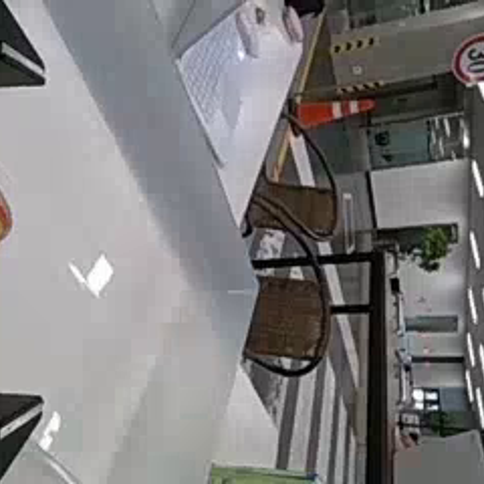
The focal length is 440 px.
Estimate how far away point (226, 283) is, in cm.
47.1
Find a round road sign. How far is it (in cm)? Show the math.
Location: (480, 61)
Endpoints: (479, 35), (479, 81)
Size in pixels = 81 − 35 = 46 px
Actual size ≈ 43.5 cm
Distance = focal length × actual size ÷ size in pixels = 440 × 43.5 ÷ 46 = 416.1 cm
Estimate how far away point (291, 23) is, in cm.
149.2
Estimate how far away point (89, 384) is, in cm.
34.6
